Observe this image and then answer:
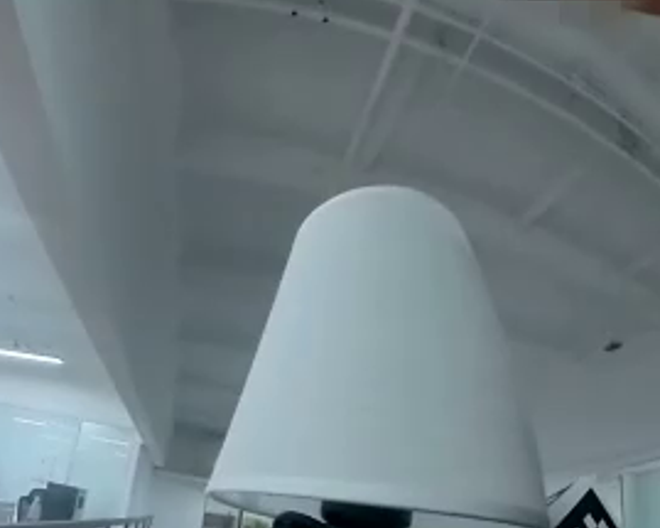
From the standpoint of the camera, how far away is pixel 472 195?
3216 millimetres

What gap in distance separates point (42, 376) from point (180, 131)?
14.346 feet

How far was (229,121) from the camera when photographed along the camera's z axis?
2625 mm

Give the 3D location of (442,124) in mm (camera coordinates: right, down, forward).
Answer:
(790, -968, 2760)

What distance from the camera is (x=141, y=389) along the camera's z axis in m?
2.785

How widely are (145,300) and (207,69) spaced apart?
64.52 inches

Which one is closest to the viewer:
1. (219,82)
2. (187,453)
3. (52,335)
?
(219,82)

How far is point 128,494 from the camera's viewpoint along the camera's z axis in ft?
12.659

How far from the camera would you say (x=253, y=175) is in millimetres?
2966

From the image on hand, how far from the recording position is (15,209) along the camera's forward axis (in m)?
2.692

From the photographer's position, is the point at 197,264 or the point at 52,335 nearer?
the point at 197,264

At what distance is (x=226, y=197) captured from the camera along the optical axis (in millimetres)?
3077

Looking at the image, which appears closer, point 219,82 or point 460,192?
point 219,82

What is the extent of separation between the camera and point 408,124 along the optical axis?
2763mm

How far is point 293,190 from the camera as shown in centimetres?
309.6

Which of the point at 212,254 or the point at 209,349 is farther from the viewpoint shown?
the point at 209,349

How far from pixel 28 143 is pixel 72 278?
765 mm

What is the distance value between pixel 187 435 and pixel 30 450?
255.8cm

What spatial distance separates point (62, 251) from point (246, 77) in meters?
1.651

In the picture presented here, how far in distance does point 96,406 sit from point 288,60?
496.4cm

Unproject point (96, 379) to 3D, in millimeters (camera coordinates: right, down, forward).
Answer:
(-3455, 1592, 4635)

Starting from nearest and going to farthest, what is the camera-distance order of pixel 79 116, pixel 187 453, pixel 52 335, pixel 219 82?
pixel 79 116 → pixel 219 82 → pixel 52 335 → pixel 187 453

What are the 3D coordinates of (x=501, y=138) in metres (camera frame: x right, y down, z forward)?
(1.233, -0.919, 2.834)
